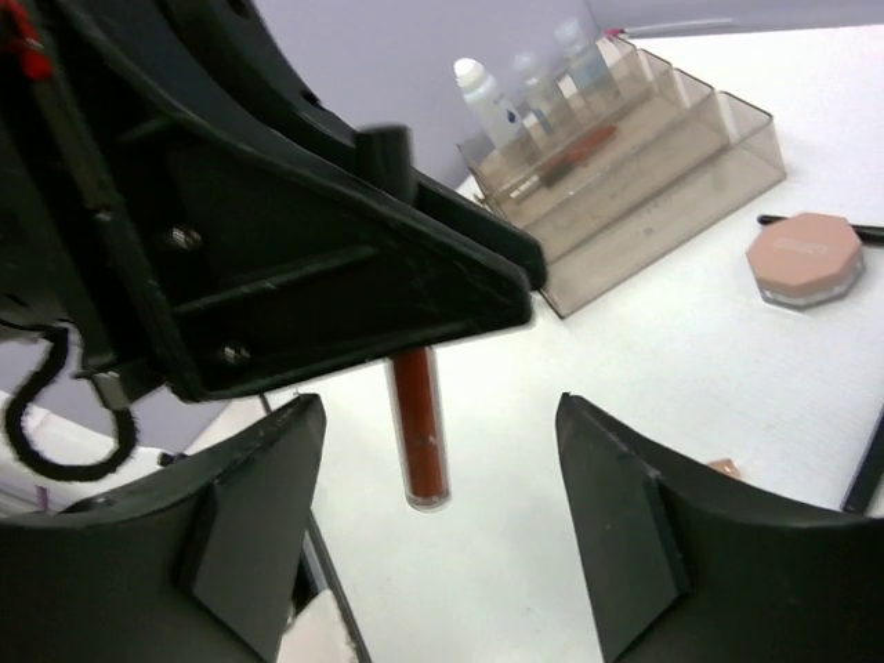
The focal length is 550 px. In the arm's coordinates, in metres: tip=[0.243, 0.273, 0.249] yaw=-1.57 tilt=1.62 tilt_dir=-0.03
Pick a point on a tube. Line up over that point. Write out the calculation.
Tube: at (419, 439)
Spot straight below the gripper: (437, 405)
Offset right in the picture ≈ -0.006 m
Offset up in the picture ≈ -0.010 m
Picture right, in the arm's axes = (cos(yaw), sin(yaw)) = (cos(-1.57), sin(-1.57)) = (0.001, -1.000)
Picture up, in the arm's axes = (-sin(yaw), cos(yaw)) = (1.000, 0.001)
Move = offset right × picture right + offset up × picture up = -0.006 × (0.001, -1.000) + (-0.010) × (1.000, 0.001) = (-0.010, 0.006) m
Target = tip + move = (0.243, 0.273) + (-0.010, 0.006) = (0.233, 0.279) m
Length of the move = √((-0.010)² + 0.006²) = 0.012 m
Already lined up (within 0.02 m)? 0.012 < 0.02, so yes
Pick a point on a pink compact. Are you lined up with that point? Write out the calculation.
Pink compact: at (804, 258)
Spot straight below the gripper: (437, 405)
Offset right in the picture ≈ 0.141 m
Offset up in the picture ≈ 0.200 m
Picture right, in the arm's axes = (cos(yaw), sin(yaw)) = (cos(-1.57), sin(-1.57)) = (0.001, -1.000)
Picture up, in the arm's axes = (-sin(yaw), cos(yaw)) = (1.000, 0.001)
Move = offset right × picture right + offset up × picture up = 0.141 × (0.001, -1.000) + 0.200 × (1.000, 0.001) = (0.200, -0.141) m
Target = tip + move = (0.243, 0.273) + (0.200, -0.141) = (0.443, 0.132) m
Length of the move = √(0.200² + (-0.141)²) = 0.245 m
Lined up (within 0.02 m)? 0.245 ≥ 0.02, so no
